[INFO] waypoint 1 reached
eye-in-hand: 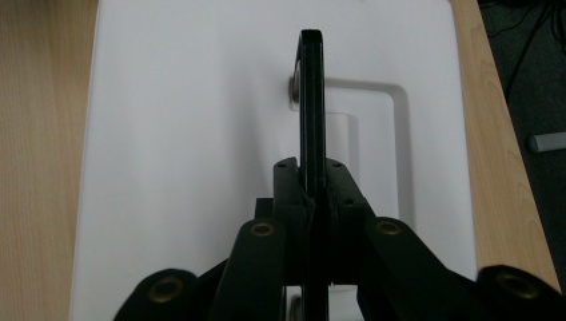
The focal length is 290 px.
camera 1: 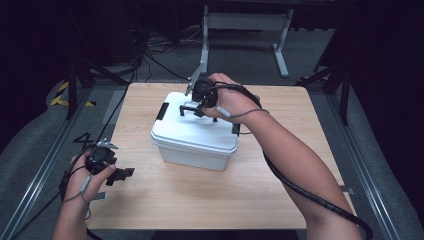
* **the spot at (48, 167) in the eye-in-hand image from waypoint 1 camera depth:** 27.2 cm
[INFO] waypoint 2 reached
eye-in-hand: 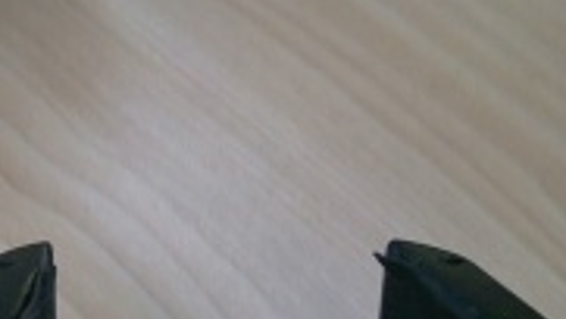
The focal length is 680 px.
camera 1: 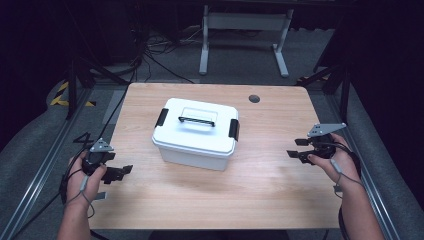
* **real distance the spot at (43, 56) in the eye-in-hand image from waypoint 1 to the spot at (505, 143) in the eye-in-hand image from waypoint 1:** 53.3 cm
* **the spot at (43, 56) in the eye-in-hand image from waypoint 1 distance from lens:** 28.5 cm
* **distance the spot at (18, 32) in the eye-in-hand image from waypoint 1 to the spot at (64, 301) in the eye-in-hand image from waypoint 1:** 26.1 cm
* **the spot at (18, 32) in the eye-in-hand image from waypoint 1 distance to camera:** 28.3 cm
